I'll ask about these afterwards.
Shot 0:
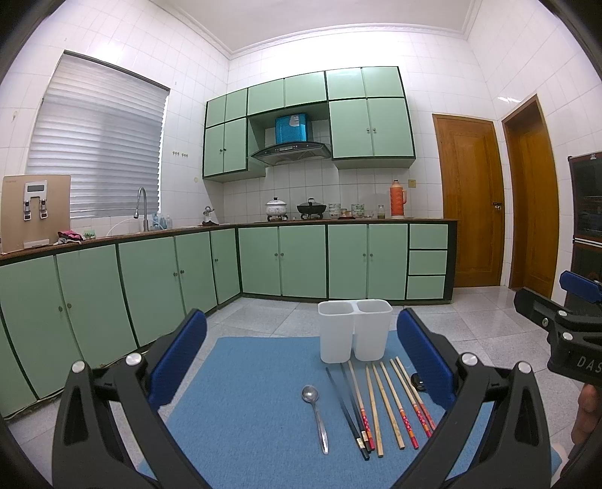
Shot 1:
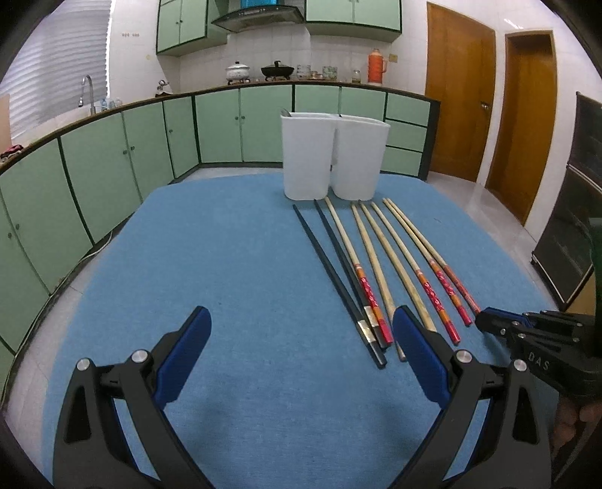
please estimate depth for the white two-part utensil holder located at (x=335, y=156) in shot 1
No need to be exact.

1ft.

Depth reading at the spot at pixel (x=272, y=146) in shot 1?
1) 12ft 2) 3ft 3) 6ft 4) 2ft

3) 6ft

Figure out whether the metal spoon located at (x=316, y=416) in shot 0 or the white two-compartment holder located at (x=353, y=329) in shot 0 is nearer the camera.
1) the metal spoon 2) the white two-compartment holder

1) the metal spoon

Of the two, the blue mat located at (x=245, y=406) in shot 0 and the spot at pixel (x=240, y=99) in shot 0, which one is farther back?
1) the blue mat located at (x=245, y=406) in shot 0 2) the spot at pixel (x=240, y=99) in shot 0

2) the spot at pixel (x=240, y=99) in shot 0

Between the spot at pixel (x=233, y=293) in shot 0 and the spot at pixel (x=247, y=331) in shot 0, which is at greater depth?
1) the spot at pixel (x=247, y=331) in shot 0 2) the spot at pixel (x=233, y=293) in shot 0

2) the spot at pixel (x=233, y=293) in shot 0

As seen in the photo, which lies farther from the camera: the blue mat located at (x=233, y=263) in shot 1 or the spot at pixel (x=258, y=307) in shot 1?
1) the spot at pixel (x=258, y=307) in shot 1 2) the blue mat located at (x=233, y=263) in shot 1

2) the blue mat located at (x=233, y=263) in shot 1

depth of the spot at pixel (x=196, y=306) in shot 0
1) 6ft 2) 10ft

1) 6ft

